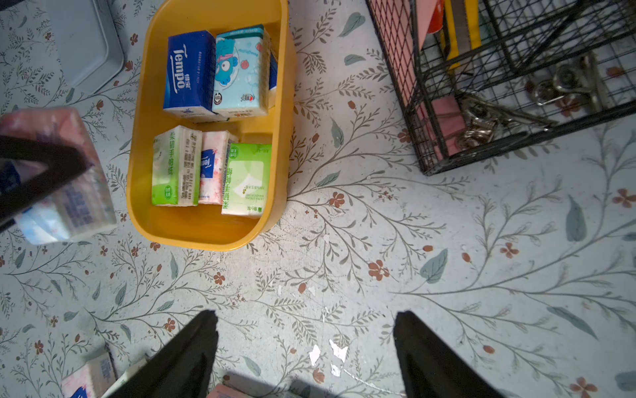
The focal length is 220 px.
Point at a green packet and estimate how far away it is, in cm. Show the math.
Location: (246, 187)
Endpoints: (243, 215), (251, 144)
Apparent size = √((251 - 243)² + (215 - 144)²) = 71 px
Real size ≈ 6.9 cm
Depth = focal length × real size / apparent size = 220 × 6.9 / 71 = 21.4 cm
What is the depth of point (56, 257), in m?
0.34
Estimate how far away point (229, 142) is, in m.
0.24
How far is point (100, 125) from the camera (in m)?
0.35
